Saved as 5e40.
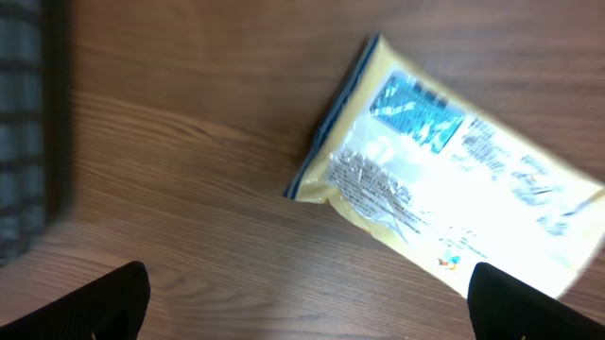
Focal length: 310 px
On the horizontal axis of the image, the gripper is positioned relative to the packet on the left.
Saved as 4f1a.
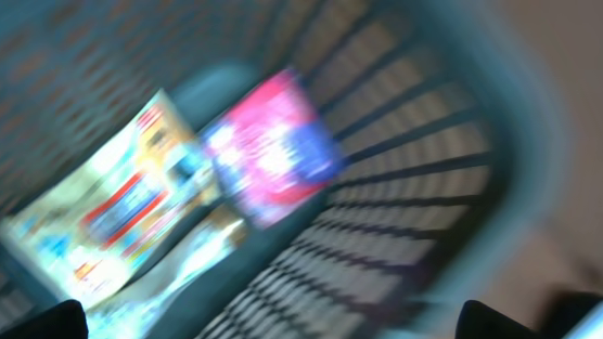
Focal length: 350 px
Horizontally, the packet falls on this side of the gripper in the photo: left
